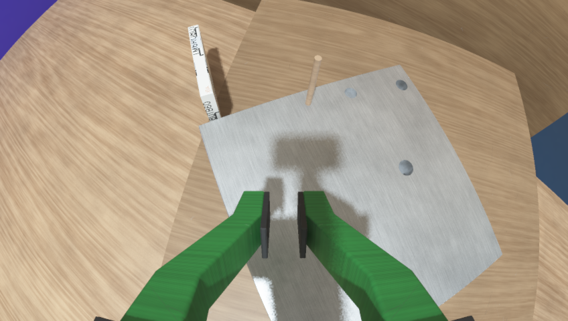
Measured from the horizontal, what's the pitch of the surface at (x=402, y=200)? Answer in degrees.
0 deg
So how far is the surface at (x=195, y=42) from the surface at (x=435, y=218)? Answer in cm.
24 centimetres
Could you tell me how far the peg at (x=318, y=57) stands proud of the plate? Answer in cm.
6 centimetres
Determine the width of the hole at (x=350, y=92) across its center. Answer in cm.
1 centimetre
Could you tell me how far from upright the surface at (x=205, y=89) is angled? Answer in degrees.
88 deg
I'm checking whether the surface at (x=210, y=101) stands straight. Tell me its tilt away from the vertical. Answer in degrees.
0 deg
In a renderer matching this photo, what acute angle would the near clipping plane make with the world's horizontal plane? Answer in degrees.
21 deg
